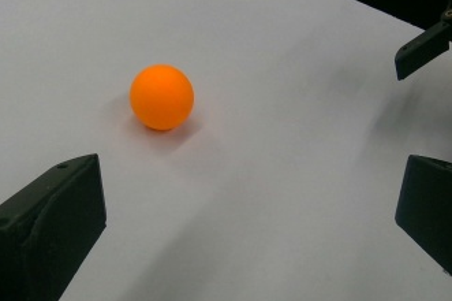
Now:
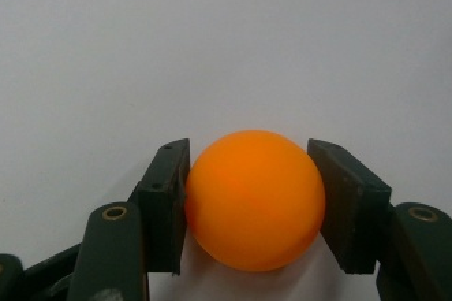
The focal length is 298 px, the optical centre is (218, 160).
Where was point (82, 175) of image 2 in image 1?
[72, 97]
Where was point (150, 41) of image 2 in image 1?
[114, 38]
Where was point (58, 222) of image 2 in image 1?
[58, 115]
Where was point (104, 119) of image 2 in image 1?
[85, 73]
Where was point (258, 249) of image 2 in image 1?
[164, 114]
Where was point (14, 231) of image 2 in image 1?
[32, 117]
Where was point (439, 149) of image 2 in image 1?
[265, 103]
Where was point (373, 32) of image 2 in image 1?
[244, 49]
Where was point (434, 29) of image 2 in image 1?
[277, 52]
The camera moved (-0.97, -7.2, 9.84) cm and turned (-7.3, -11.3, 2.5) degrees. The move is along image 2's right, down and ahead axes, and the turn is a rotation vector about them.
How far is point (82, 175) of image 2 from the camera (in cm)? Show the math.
In image 1: (72, 97)
Lens distortion: small
Corrected for the turn = (72, 97) rotated by (7.3, 11.3, -2.5) degrees = (133, 67)
Shift in y = 67 − 175 = -108 px
Pixels from centre = 67 − 160 = -93 px
Depth = (focal length × move down − pixels from centre × move ahead) / shift = (298 × (-7.2) − (-93) × 9.84) / (-108) = (-2145.6 − (-915.12)) / (-108) = -1230.48 / (-108) = 11.4 cm
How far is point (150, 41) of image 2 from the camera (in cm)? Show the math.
In image 1: (114, 38)
Lens distortion: small
Corrected for the turn = (114, 38) rotated by (7.3, 11.3, -2.5) degrees = (166, 2)
Shift in y = 2 − 41 = -39 px
Pixels from centre = 2 − 160 = -158 px
Depth = (focal length × move down − pixels from centre × move ahead) / shift = (298 × (-7.2) − (-158) × 9.84) / (-39) = (-2145.6 − (-1554.72)) / (-39) = -590.88 / (-39) = 15.2 cm
